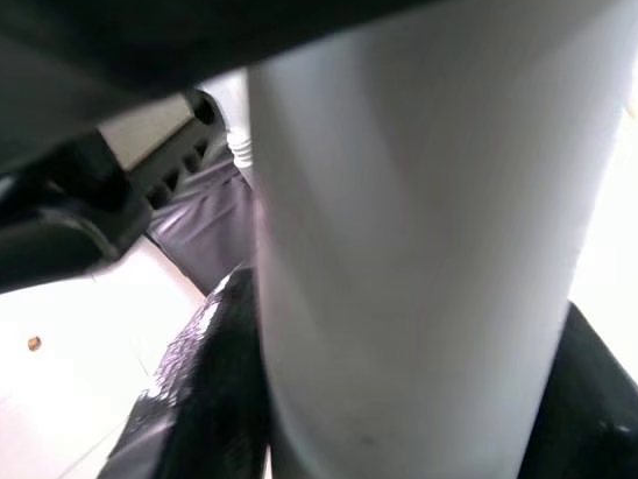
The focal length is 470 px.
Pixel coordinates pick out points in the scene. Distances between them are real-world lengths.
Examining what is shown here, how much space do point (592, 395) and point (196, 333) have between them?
52mm

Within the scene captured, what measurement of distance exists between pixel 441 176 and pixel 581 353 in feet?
0.107

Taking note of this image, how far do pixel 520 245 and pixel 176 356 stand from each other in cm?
4.6

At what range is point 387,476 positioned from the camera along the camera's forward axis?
0.058 metres

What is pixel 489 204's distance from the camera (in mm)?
53

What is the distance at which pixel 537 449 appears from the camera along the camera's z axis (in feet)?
0.201

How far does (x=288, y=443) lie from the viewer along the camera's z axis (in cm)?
6.4

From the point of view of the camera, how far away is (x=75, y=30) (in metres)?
0.052

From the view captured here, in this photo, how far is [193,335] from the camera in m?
0.065

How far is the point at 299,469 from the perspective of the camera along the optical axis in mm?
64

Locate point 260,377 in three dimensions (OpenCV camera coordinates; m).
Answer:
(-0.008, 0.018, 0.064)

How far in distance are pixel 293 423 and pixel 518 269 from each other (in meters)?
0.035

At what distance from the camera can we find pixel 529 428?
6.2 cm

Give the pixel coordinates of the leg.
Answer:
[426, 240]

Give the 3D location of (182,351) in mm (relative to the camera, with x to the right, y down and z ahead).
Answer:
(-18, 15, 63)
